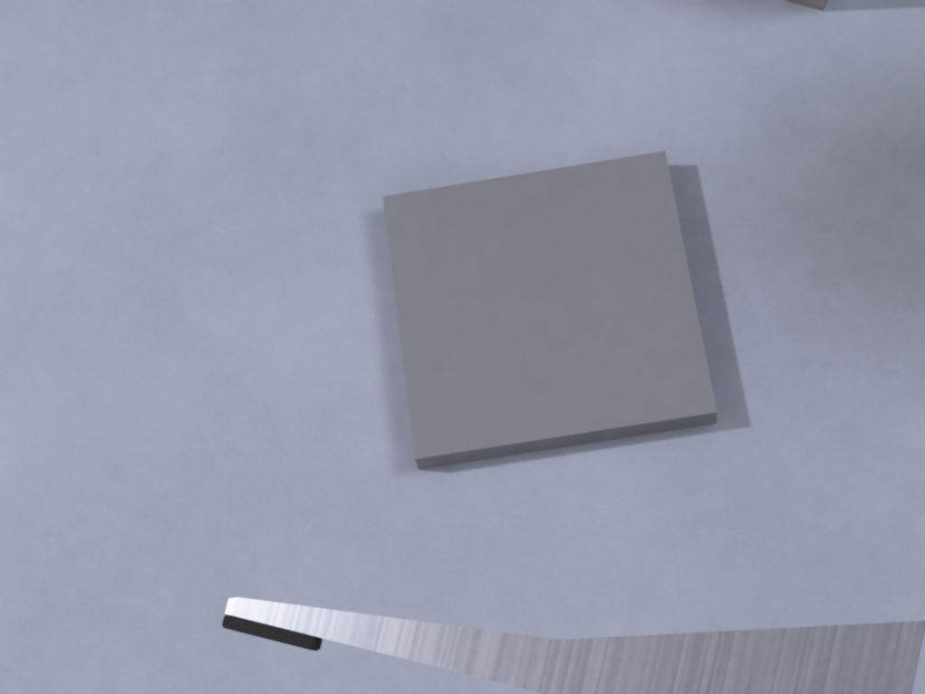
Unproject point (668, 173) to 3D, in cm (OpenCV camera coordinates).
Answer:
(5.3, -4.5, 49.0)

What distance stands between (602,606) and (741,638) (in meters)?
0.159

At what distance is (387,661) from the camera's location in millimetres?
451

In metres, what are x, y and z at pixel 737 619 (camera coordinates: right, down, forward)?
(0.065, 0.064, 0.447)

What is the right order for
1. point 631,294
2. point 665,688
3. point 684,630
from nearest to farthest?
point 665,688
point 684,630
point 631,294

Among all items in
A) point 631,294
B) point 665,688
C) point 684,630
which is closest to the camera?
point 665,688

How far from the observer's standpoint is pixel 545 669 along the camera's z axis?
30.0 centimetres

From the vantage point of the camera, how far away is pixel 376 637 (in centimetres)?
30.8

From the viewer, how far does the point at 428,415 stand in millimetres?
468

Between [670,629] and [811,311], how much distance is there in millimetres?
90

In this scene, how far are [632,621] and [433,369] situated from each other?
0.080 meters

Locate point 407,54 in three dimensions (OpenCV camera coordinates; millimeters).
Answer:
(-15, -80, 522)

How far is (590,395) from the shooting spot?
466mm

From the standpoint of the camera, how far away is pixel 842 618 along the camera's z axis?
1.457ft

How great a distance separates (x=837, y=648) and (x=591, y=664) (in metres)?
0.038

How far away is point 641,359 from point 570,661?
0.583 feet

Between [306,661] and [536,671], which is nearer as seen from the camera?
[536,671]

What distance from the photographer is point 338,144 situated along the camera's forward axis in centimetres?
51.2

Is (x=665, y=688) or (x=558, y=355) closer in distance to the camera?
(x=665, y=688)

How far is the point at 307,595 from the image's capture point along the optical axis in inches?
18.12

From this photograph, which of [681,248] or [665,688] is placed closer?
[665,688]

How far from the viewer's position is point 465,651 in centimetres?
30.4

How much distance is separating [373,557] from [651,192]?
0.118m
